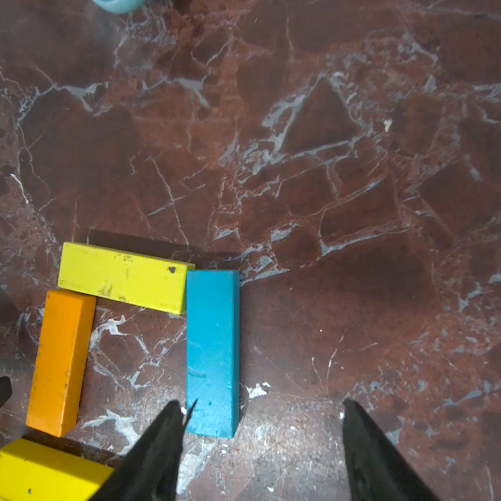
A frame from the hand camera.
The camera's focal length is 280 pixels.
The orange block at (x=70, y=307) measures 1.2 inches across.
To fit around the teal-blue block at (x=212, y=287), the fingers should spread 1.2 inches.
The range from the camera to the orange block at (x=70, y=307) is 7.3 inches.
The estimated distance from the yellow building block at (x=142, y=280) to the teal-blue block at (x=212, y=287) is 1.8 inches.
The estimated depth of the yellow building block at (x=142, y=280) from the camera is 6.9 inches.
